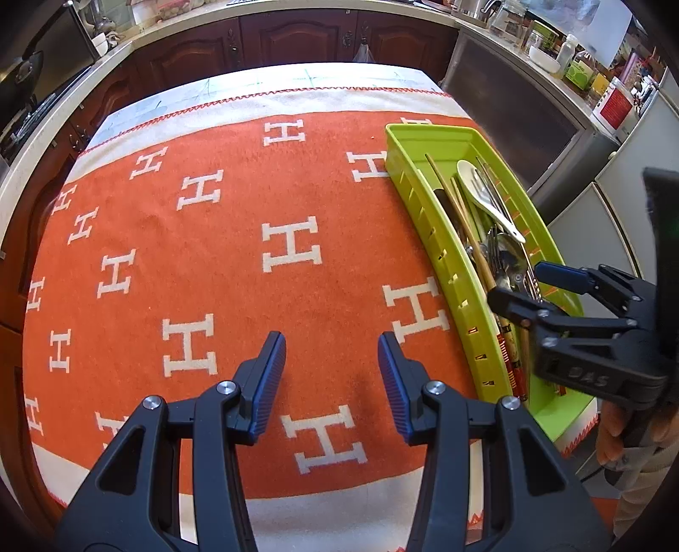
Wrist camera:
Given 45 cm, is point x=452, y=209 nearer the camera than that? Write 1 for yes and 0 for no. 1
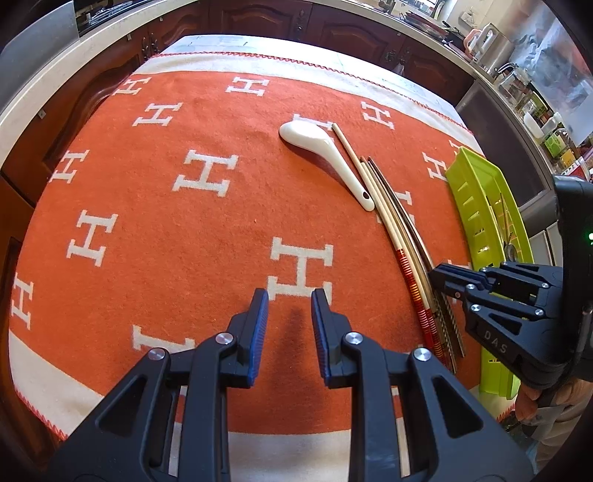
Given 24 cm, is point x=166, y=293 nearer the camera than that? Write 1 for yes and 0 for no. 1
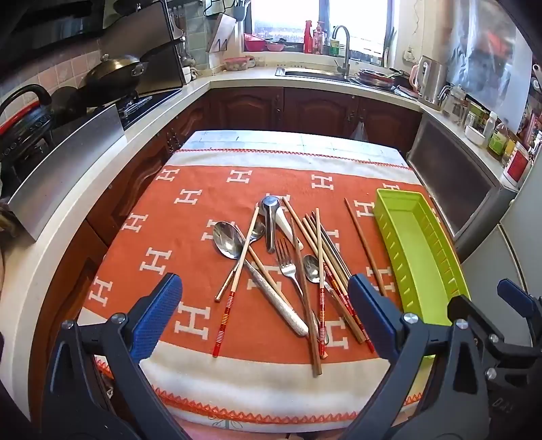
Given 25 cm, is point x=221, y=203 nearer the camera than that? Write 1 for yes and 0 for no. 0
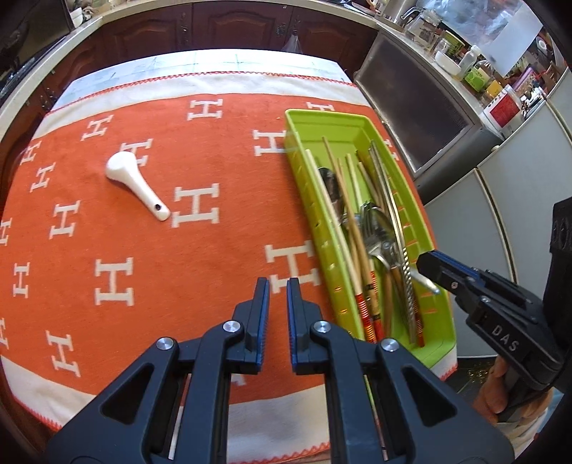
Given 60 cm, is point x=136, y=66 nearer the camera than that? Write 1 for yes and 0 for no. 1
